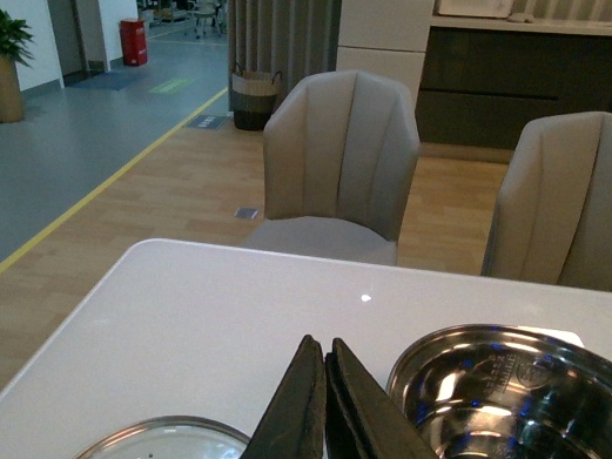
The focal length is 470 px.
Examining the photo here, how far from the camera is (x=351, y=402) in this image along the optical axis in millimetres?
77

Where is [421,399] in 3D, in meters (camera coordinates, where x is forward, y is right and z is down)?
(0.415, 0.102, 0.152)

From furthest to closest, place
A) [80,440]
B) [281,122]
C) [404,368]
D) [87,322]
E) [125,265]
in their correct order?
1. [281,122]
2. [125,265]
3. [87,322]
4. [80,440]
5. [404,368]

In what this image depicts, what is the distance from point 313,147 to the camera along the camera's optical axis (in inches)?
57.92

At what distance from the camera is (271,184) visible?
1515 mm

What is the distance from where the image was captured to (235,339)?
628 millimetres

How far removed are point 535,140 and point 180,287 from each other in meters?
0.857

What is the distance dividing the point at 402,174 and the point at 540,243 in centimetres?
39.8

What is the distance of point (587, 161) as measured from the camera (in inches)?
44.57

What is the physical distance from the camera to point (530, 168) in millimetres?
1099

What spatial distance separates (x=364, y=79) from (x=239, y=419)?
109.7cm

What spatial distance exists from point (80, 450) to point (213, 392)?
5.98 inches

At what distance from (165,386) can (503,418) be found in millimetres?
369

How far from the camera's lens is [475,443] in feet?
1.452

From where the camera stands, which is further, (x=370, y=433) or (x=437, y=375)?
(x=437, y=375)

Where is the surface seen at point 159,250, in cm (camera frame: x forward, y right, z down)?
(82.2, -26.1, 3.8)

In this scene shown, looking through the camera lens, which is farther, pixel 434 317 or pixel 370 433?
pixel 434 317

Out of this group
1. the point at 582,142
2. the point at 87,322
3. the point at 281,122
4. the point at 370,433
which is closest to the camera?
the point at 370,433

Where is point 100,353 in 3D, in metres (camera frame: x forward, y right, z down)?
(0.583, -0.265, 0.161)

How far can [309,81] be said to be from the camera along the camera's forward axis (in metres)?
1.400

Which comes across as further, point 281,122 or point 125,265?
point 281,122

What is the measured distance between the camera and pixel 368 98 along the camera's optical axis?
1.357 m

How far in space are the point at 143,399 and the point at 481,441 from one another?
1.187 ft
